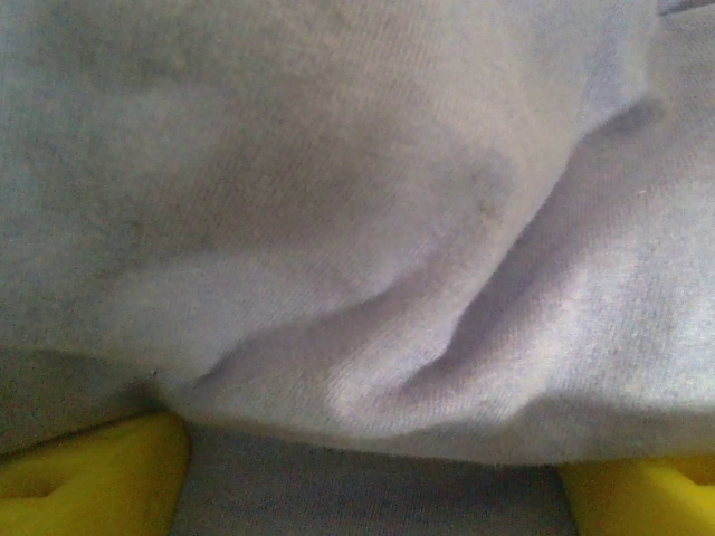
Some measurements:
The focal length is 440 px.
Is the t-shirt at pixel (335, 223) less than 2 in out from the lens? no
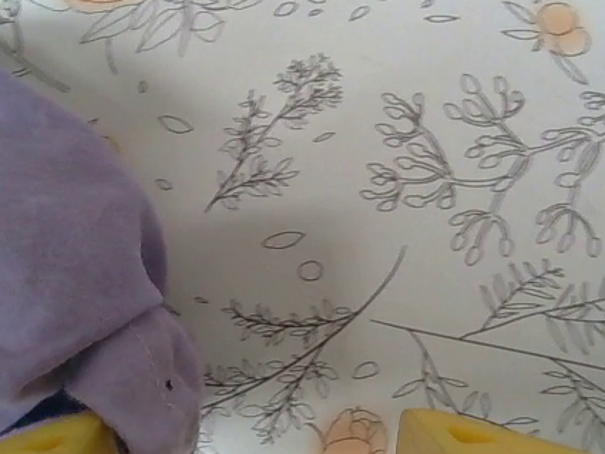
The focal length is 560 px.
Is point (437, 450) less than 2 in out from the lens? no
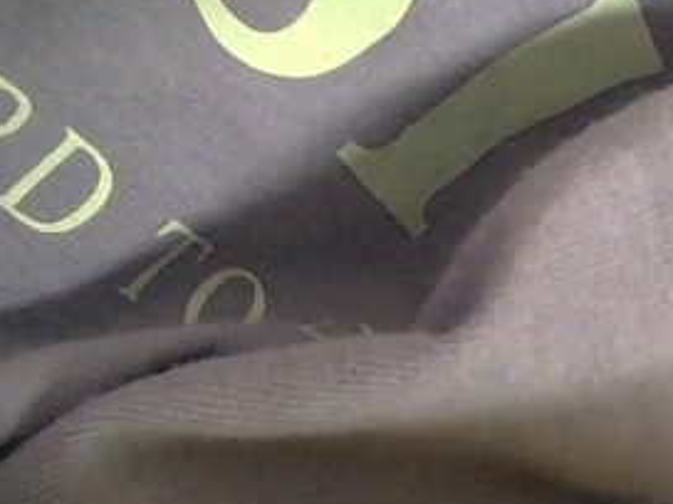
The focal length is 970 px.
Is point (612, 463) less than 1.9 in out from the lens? no
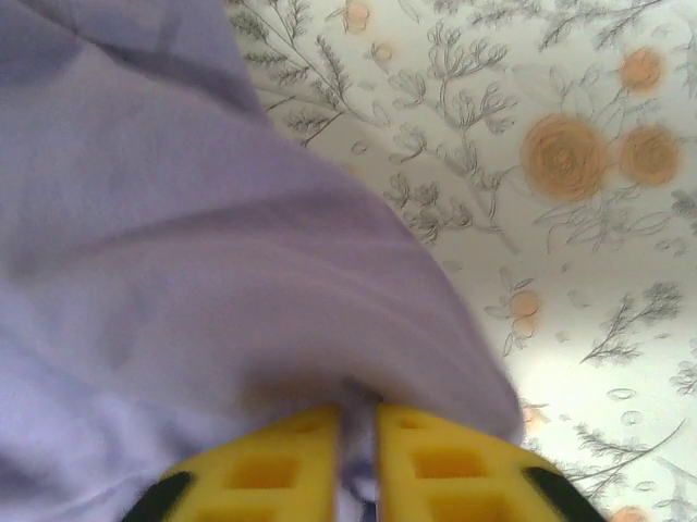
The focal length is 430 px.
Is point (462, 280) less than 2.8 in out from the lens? no
